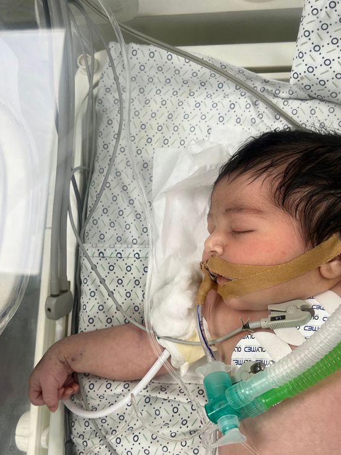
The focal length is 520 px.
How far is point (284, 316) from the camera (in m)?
0.30
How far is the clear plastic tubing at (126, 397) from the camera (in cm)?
34.7
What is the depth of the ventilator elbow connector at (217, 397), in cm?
26.6
